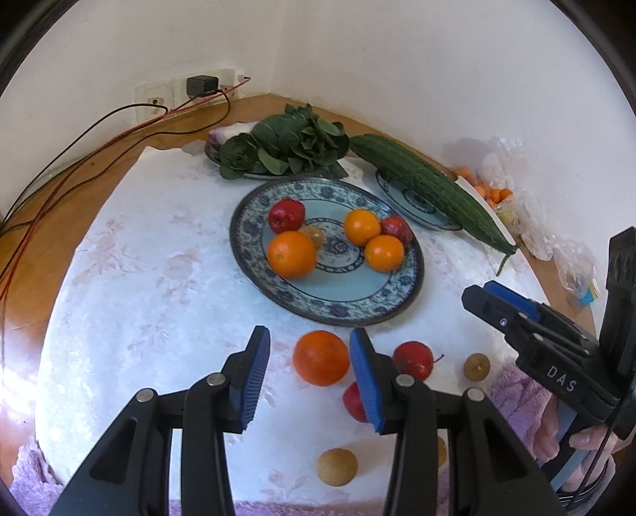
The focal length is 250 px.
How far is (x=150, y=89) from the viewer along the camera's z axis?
29.7 centimetres

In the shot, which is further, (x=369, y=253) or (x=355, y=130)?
(x=355, y=130)

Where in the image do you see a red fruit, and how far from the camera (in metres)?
(413, 359), 0.141 metres

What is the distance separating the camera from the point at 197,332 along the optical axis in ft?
0.491

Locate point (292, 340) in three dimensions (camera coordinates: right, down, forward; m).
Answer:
(-0.011, 0.047, 0.162)

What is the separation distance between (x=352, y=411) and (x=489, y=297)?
0.115 metres

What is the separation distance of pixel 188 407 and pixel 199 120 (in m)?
0.511

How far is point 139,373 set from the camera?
0.121 m

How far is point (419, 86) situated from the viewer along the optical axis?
1.286 ft

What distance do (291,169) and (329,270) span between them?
0.126 m

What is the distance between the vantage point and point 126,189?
0.731 feet

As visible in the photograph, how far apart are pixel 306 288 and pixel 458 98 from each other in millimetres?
549

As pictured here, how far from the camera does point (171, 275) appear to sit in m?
0.170

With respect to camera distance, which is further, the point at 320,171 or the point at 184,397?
the point at 320,171

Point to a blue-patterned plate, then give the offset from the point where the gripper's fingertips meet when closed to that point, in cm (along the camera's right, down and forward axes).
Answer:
[350,288], offset (3.4, -2.1, 6.2)

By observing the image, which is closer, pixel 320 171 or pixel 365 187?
pixel 320 171

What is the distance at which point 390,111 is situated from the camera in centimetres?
47.4

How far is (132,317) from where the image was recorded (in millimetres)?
142

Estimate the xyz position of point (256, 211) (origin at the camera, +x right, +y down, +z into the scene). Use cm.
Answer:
(-4.8, -5.5, 21.7)
